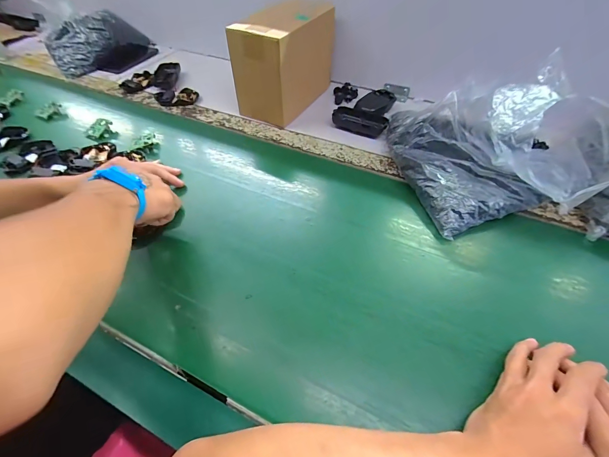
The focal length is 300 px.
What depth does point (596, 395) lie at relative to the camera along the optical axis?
261 millimetres

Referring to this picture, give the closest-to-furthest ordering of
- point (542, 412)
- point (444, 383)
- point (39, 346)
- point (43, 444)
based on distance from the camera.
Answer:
1. point (39, 346)
2. point (542, 412)
3. point (444, 383)
4. point (43, 444)

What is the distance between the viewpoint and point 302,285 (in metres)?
0.386

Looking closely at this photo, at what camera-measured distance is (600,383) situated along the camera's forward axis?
10.49 inches

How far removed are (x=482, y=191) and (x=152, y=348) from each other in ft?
1.566

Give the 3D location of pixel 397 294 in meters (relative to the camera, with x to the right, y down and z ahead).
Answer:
(0.118, 0.084, 0.378)

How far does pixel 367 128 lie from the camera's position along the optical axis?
1.967ft

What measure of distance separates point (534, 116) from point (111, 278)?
48.6 cm

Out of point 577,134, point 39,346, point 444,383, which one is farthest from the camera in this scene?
point 577,134

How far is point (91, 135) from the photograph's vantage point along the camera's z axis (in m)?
0.611

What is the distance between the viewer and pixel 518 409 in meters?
0.249

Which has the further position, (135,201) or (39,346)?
(135,201)

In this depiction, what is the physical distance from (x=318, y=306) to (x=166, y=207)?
0.753 ft

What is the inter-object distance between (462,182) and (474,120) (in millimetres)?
104

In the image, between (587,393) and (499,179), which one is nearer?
(587,393)

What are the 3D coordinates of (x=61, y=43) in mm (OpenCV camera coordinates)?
(-633, -482, 774)

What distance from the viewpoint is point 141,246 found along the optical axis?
436 millimetres

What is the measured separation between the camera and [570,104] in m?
0.496

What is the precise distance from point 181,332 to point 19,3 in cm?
157.8

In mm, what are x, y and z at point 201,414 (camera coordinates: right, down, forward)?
(-102, 183, 292)

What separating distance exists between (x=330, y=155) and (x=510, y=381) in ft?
1.377

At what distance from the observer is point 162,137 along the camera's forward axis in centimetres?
61.1
